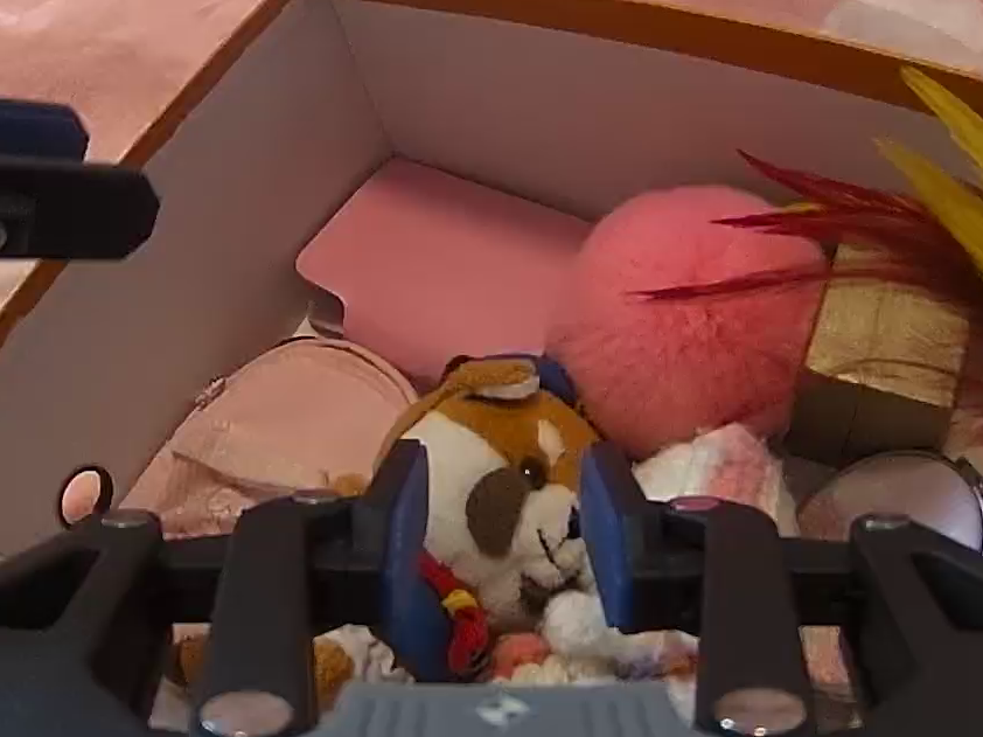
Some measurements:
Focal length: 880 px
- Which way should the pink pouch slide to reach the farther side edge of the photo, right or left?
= right
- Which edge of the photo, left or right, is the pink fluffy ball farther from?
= left
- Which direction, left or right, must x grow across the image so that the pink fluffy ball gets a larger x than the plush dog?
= right
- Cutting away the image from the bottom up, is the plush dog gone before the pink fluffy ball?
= yes
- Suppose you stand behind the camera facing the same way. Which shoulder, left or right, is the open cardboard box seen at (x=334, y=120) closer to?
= left
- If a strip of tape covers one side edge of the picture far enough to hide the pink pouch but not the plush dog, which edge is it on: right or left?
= left
